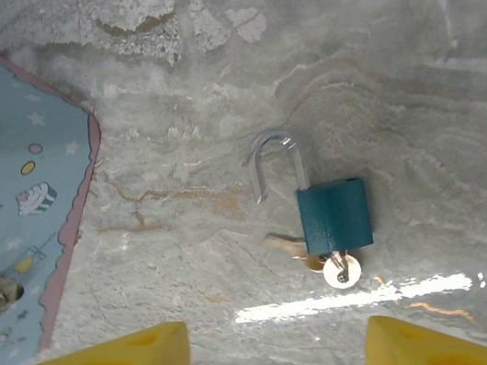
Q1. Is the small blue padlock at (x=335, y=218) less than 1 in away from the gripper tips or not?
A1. No.

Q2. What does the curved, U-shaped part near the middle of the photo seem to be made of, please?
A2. It seems to be made of shiny, silver-coloured metal.

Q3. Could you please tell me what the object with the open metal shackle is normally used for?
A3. Locking things securely

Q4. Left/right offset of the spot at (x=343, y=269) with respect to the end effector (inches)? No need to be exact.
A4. Right 1 in.

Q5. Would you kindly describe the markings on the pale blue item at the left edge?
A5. It has pale stars and small cartoon-like pictures printed on it.

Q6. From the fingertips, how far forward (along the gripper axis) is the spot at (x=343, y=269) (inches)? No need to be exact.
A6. 2 in.

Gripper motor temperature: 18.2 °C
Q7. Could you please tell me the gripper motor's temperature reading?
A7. 18.2 °C

